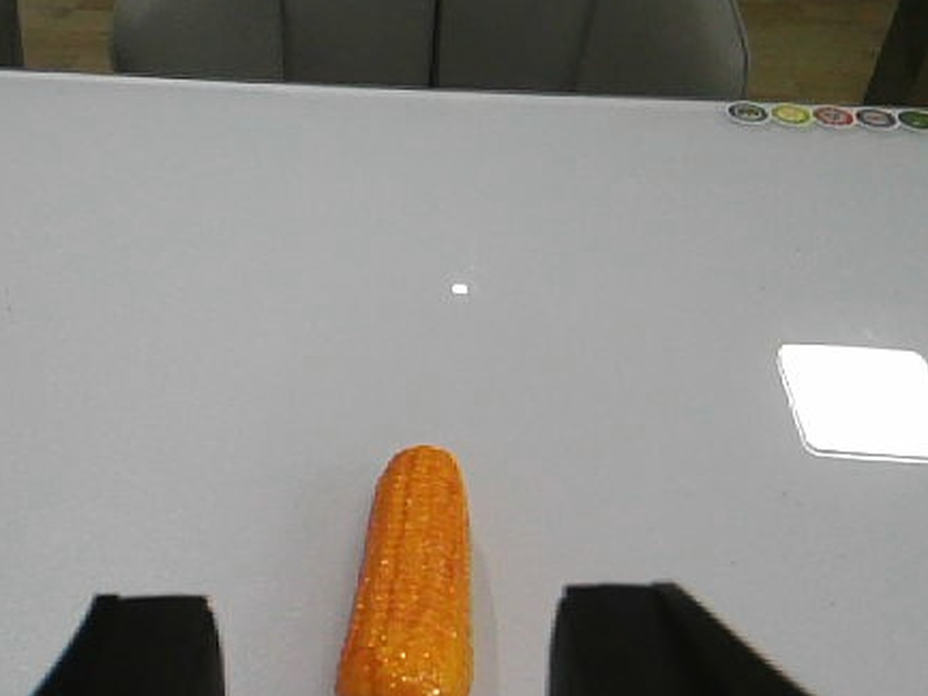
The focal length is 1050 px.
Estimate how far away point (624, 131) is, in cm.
69.8
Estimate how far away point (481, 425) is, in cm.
49.3
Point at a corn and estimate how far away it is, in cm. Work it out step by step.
Pixel: (406, 652)
Edge pixels: (360, 588), (471, 611)
Span in pixels = √((471 − 360)² + (611 − 588)²) = 113 px
Real span ≈ 4.0 cm
Distance from the camera = focal length × real span ÷ span in pixels = 1050 × 4.0 ÷ 113 = 37.2 cm
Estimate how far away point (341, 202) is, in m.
0.63
